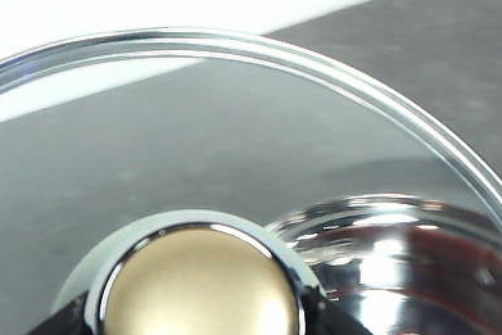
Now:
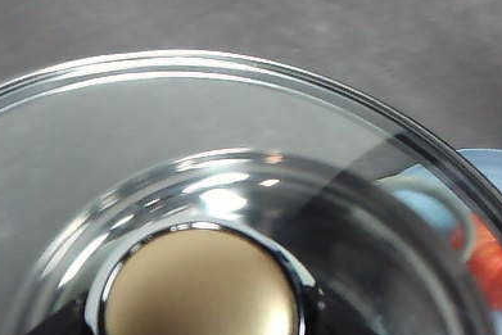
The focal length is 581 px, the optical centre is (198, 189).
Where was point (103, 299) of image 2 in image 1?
moved
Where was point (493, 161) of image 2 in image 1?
out of view
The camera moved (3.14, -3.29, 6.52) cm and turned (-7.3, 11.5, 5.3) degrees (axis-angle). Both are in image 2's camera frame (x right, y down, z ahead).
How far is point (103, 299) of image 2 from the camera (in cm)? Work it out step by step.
Match in image 1: it moved, so can't triangulate
Estimated depth ≈ 11.0 cm
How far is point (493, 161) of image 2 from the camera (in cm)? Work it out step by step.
Match in image 1: out of view, so can't triangulate
Estimated depth ≈ 49.7 cm
